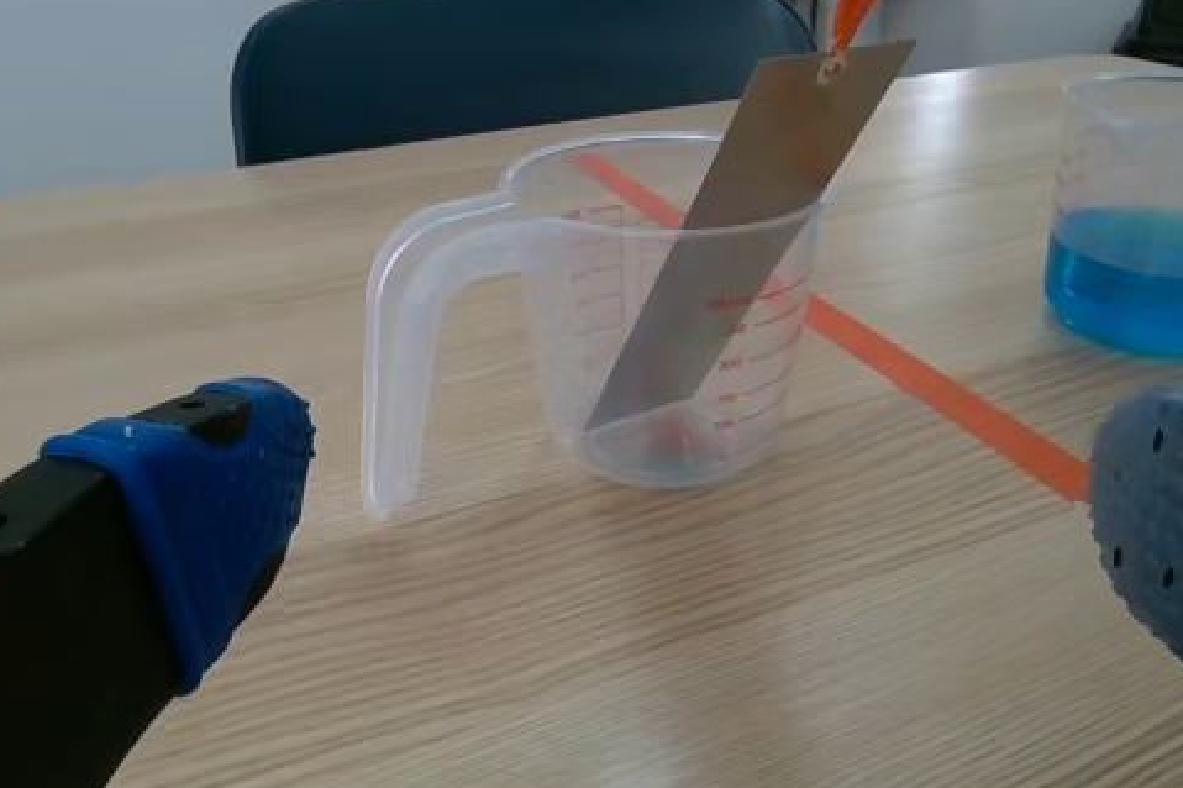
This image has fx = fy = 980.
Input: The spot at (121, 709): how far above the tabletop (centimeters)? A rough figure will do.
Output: Its height is 11 cm.
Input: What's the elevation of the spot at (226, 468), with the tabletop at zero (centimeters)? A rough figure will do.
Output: Its height is 12 cm.
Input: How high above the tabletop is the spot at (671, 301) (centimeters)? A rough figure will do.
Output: Its height is 7 cm.
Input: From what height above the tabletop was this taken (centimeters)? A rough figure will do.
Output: The camera is at 17 cm.
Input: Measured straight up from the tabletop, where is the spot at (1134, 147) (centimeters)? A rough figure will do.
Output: Its height is 8 cm.
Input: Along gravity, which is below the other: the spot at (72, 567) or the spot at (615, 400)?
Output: The spot at (615, 400) is lower.
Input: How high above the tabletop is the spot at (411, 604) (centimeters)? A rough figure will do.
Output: It's 0 cm up.
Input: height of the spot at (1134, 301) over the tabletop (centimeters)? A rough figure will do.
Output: Its height is 2 cm.
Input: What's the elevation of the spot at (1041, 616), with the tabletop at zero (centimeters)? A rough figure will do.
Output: Its height is 0 cm.
